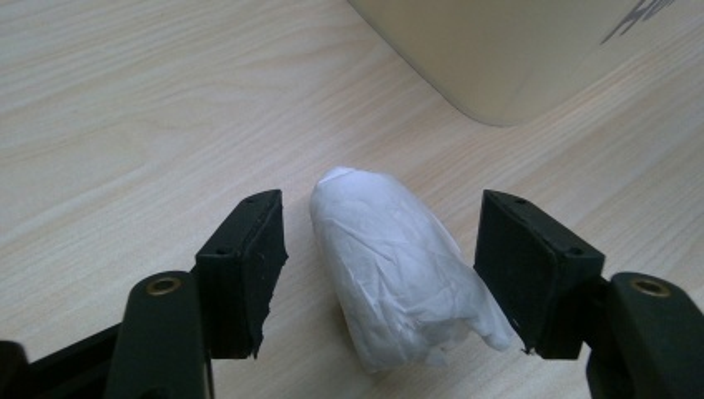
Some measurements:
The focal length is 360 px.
<question>wondering how long the white tissue wad at <414, 295> is</question>
<answer>It's about 5.9 centimeters long.</answer>
